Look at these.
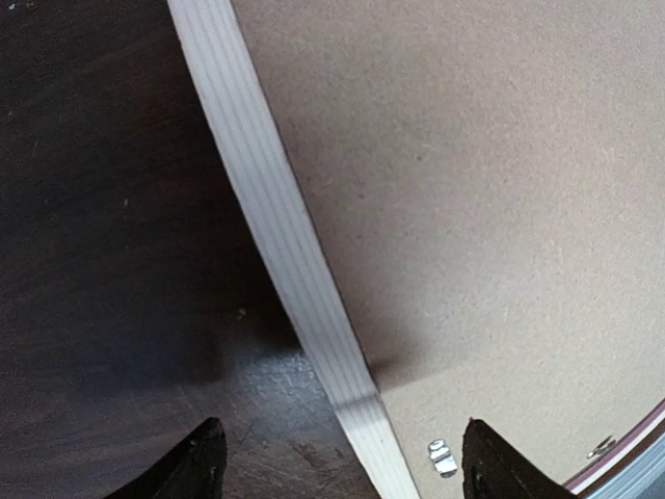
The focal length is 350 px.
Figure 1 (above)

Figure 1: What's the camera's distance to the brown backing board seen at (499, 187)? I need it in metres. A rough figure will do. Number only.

0.11

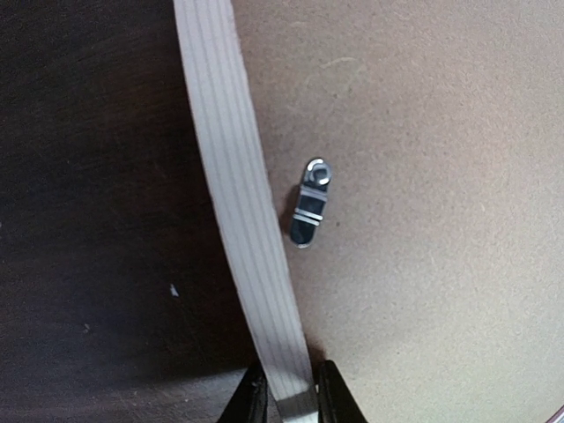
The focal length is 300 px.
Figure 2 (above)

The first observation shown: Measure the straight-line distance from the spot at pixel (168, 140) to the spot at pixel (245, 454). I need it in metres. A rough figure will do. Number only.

0.12

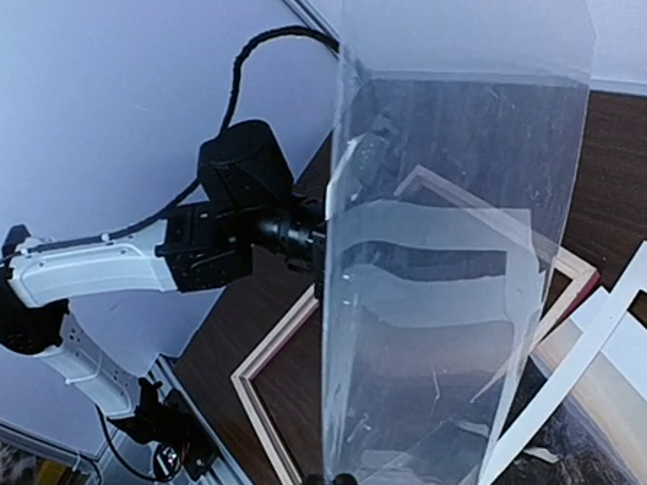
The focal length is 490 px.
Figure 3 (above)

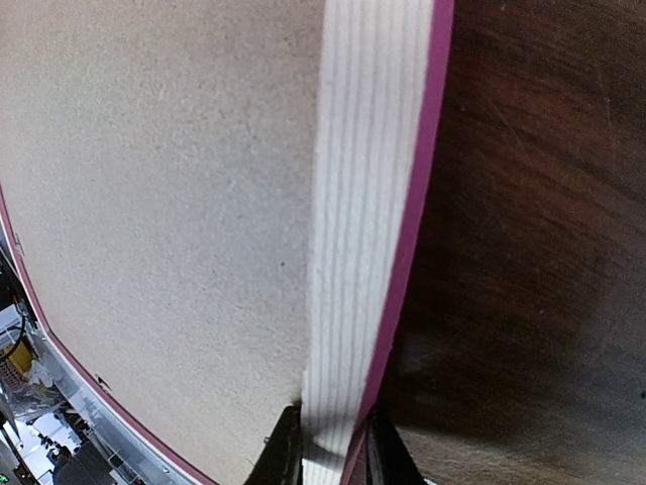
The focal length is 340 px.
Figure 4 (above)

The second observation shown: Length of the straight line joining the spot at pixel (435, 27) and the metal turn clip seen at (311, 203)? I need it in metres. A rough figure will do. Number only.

0.08

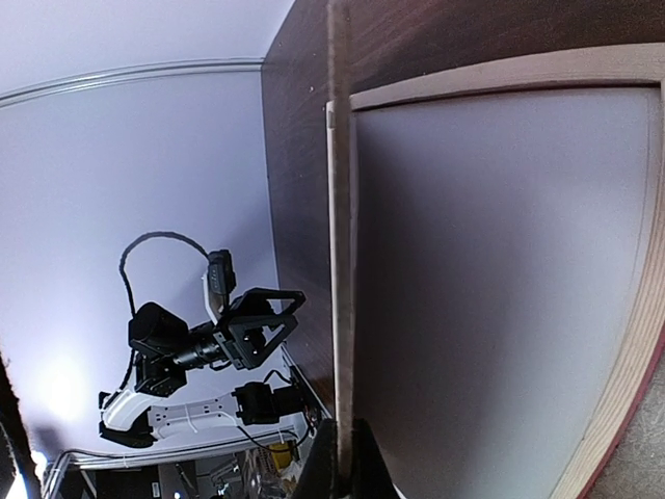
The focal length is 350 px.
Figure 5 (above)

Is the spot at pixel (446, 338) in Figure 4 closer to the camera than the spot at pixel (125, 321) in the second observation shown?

Yes.

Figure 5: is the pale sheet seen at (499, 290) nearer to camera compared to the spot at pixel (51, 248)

Yes.

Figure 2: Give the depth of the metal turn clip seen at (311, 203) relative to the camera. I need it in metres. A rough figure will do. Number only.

0.09

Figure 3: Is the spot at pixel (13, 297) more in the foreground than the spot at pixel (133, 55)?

Yes.

